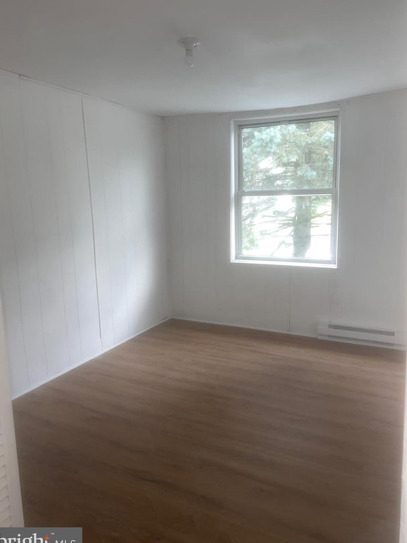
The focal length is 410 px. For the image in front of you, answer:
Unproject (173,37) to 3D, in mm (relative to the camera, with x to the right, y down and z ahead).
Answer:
(-174, -1347, 2344)

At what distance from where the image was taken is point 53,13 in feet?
6.67

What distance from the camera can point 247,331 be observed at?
4.58m

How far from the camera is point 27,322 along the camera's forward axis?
3.16 metres

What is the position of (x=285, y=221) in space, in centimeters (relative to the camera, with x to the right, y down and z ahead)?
(89, -54, 443)

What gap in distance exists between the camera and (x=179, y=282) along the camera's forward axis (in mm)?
5020

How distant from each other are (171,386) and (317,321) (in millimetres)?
1860

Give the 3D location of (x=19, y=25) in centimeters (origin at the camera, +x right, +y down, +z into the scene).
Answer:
(-97, -130, 216)

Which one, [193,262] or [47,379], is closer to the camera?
[47,379]

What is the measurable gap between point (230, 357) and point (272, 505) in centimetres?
187

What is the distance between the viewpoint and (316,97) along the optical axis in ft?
12.4

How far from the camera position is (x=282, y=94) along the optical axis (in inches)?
143

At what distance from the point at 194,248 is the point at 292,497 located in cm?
319

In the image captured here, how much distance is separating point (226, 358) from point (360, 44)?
2670mm

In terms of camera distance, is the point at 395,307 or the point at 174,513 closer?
the point at 174,513

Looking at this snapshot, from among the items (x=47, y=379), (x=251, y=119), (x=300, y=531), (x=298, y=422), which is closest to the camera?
(x=300, y=531)

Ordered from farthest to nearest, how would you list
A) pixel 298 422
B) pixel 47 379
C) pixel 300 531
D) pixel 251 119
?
pixel 251 119, pixel 47 379, pixel 298 422, pixel 300 531

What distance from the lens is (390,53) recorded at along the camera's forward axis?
2.65 m

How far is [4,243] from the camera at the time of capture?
9.64ft

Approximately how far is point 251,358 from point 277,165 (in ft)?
6.75

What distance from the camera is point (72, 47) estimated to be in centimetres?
247

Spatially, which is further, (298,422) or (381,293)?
(381,293)

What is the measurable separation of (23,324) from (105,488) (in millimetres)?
1506
